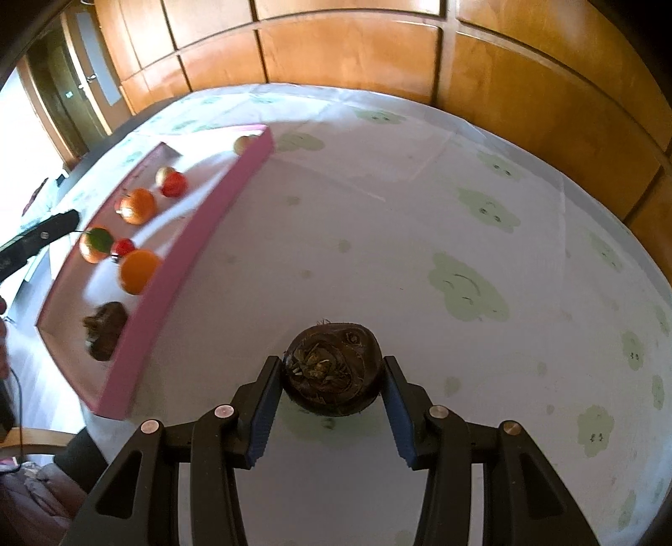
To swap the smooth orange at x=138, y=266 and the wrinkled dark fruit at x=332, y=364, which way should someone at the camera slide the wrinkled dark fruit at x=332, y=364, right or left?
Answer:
Left.
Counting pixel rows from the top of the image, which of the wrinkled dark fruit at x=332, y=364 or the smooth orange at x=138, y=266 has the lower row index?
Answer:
The smooth orange.
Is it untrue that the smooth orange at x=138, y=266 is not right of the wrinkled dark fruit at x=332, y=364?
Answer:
No.
